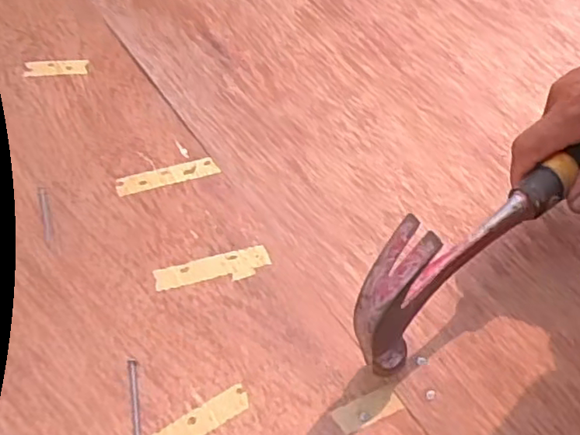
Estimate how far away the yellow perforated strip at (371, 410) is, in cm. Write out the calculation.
Edge pixels: (336, 425), (397, 394)
Real size ≈ 4.0 cm
Size in pixels = √((397 - 336)² + (425 - 394)²) = 68 px
Focal length ≈ 590 px
Distance from the camera = focal length × real size / size in pixels = 590 × 4.0 / 68 = 34.7 cm
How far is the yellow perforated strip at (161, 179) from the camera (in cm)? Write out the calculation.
Edge pixels: (115, 189), (216, 164)
Real size ≈ 7.7 cm
Size in pixels = √((216 - 115)² + (189 - 164)²) = 104 px
Distance from the camera = focal length × real size / size in pixels = 590 × 7.7 / 104 = 43.7 cm
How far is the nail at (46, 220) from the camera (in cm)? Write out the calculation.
Edge pixels: (42, 187), (50, 247)
Real size ≈ 4.3 cm
Size in pixels = √((50 - 42)² + (247 - 187)²) = 61 px
Distance from the camera = focal length × real size / size in pixels = 590 × 4.3 / 61 = 41.6 cm
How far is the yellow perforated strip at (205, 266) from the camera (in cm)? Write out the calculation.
Edge pixels: (154, 285), (270, 258)
Real size ≈ 8.0 cm
Size in pixels = √((270 - 154)² + (285 - 258)²) = 119 px
Distance from the camera = focal length × real size / size in pixels = 590 × 8.0 / 119 = 39.7 cm
